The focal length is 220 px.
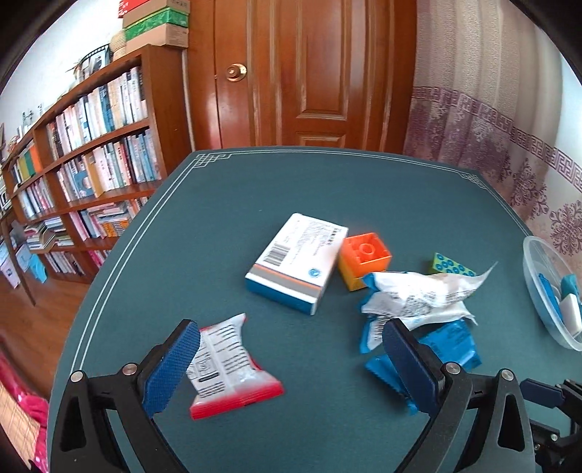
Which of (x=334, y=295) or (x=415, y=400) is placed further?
(x=334, y=295)

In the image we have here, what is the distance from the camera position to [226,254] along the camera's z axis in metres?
0.233

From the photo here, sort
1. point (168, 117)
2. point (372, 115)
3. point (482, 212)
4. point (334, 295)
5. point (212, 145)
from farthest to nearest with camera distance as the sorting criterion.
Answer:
point (212, 145) → point (372, 115) → point (168, 117) → point (482, 212) → point (334, 295)

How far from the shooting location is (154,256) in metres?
0.229

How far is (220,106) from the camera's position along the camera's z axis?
2.185ft

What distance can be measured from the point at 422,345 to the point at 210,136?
0.924m

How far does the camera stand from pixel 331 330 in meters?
0.174

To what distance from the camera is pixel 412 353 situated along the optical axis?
2.99 inches

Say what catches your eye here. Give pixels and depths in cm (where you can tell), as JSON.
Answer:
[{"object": "red-and-white snack packet", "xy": [228, 368], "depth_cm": 12.7}, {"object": "patterned curtain", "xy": [490, 120]}, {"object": "wooden bookshelf", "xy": [91, 163]}, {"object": "orange brick", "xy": [363, 258], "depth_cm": 18.2}, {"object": "white pouch", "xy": [415, 295], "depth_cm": 13.9}, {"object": "teal table", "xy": [204, 226], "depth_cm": 26.6}]

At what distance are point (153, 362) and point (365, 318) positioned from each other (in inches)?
6.42

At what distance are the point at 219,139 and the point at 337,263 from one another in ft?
2.576

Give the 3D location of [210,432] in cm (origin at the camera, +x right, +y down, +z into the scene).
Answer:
(-5.7, 12.4, 11.2)

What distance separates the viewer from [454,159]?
0.443 m

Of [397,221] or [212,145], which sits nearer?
[397,221]

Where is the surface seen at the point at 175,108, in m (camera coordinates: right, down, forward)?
(-0.412, -0.516, 0.581)

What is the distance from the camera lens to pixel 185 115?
664 millimetres

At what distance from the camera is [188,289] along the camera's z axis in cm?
19.9

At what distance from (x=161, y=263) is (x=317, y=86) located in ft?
2.522
